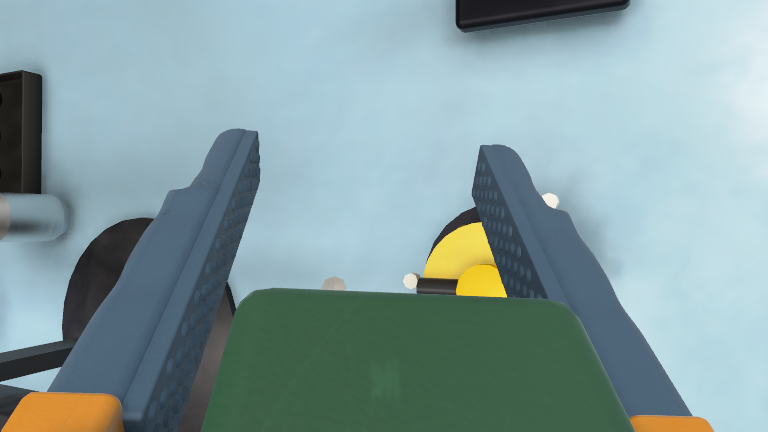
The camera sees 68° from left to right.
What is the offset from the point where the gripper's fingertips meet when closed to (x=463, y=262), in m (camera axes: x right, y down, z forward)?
(0.057, 0.047, 0.206)

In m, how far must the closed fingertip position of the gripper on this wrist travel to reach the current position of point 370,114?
0.356

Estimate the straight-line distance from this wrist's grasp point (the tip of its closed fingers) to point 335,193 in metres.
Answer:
0.365

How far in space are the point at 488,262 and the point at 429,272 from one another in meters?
0.041

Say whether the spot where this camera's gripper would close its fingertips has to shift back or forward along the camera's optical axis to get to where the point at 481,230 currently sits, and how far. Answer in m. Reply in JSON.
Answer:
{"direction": "forward", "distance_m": 0.201}

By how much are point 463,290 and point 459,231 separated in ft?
0.129

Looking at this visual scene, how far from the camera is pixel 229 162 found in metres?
0.141

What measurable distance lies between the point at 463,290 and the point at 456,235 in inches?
1.46

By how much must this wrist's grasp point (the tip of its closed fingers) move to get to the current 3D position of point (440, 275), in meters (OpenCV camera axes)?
(0.043, 0.056, 0.213)

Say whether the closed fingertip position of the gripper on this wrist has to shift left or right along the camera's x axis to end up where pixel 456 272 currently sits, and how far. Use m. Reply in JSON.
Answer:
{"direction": "right", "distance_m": 0.053}

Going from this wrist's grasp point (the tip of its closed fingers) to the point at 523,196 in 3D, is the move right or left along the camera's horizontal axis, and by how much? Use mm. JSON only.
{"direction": "right", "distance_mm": 39}

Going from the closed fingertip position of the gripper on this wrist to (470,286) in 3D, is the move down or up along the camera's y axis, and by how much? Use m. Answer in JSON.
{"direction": "down", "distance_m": 0.061}

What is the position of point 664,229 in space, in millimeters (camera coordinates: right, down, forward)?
(206, 10, 414)

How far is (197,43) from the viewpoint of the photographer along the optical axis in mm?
603

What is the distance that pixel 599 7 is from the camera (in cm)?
41.0

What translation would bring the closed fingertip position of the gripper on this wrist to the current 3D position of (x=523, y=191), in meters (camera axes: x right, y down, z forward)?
(0.039, 0.010, -0.028)

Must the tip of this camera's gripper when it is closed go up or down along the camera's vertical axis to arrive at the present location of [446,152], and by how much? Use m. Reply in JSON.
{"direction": "up", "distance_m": 0.039}

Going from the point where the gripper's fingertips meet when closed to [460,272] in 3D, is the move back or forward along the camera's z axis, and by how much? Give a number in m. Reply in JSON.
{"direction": "forward", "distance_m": 0.207}

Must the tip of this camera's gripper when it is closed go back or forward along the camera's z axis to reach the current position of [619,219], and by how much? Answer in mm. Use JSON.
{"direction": "forward", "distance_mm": 259}

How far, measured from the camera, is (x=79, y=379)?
7.9cm
